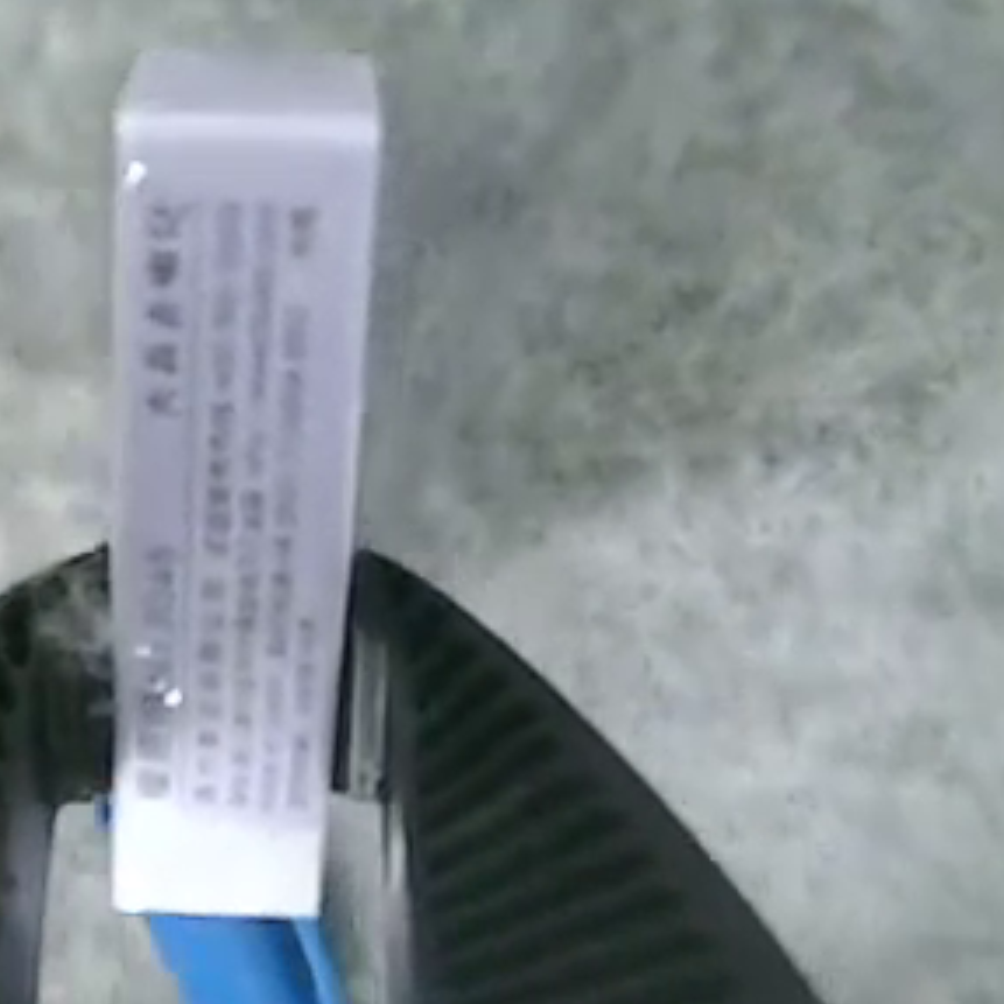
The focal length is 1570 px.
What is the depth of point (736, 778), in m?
0.162
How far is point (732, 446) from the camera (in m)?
0.145
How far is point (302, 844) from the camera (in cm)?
12.2
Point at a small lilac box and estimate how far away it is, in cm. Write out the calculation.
Location: (250, 397)
Opposite edges: (113, 483), (354, 488)
Apparent size = √((354 - 113)² + (488 - 483)²) = 241 px
Real size ≈ 1.7 cm
Depth = focal length × real size / apparent size = 1570 × 1.7 / 241 = 11.1 cm
